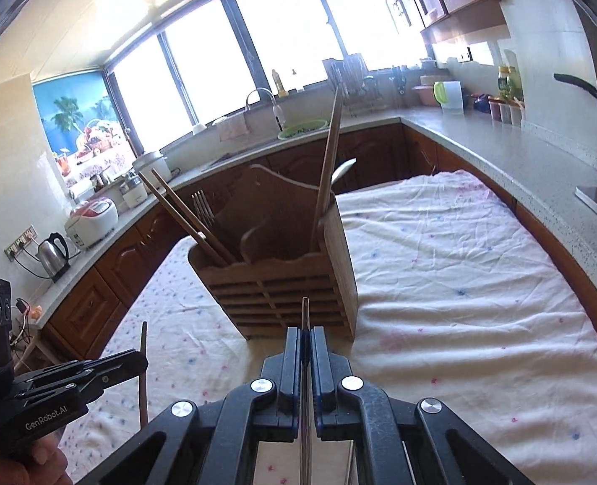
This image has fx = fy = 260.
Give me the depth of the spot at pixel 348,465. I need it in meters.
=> 0.147 meters
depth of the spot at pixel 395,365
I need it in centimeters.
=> 21.3 centimeters
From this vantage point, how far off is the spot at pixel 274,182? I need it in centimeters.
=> 24.8 centimeters
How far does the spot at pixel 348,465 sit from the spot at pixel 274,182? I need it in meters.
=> 0.264 meters
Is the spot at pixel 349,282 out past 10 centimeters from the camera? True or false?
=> True
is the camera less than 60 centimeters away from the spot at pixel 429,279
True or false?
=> True
